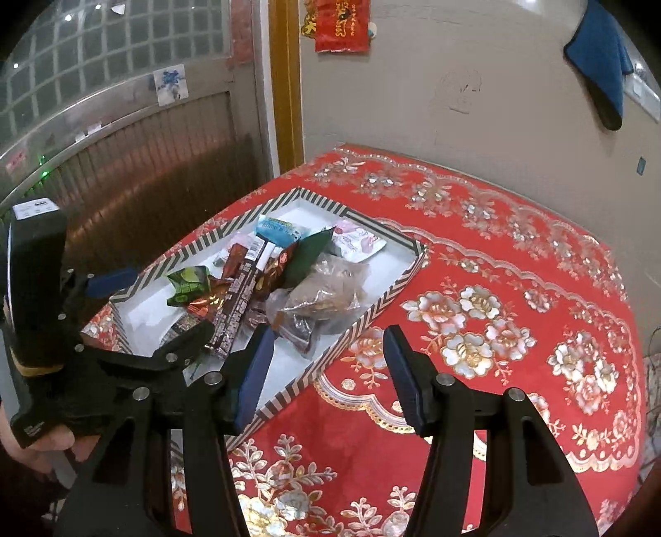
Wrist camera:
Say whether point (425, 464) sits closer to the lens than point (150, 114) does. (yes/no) yes
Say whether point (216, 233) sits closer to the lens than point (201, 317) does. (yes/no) no
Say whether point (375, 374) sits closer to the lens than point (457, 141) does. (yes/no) yes
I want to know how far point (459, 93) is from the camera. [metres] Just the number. 0.435
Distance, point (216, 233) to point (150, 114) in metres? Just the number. 0.341
